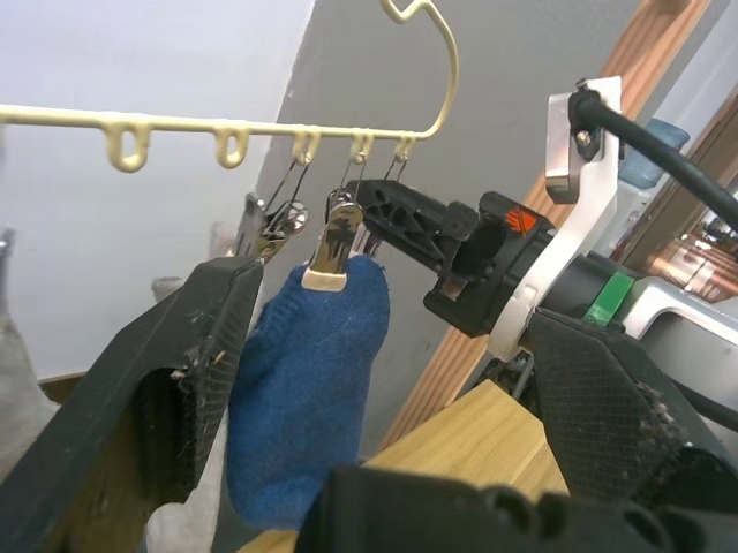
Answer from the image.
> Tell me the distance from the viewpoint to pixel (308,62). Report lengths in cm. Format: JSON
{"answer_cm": 83.6}
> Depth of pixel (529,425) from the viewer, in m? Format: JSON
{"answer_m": 0.529}
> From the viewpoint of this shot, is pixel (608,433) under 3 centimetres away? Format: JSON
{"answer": false}
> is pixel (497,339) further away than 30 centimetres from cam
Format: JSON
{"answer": false}
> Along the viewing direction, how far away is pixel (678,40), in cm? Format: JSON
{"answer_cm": 42.3}
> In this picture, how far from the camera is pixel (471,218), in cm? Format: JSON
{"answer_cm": 16.9}
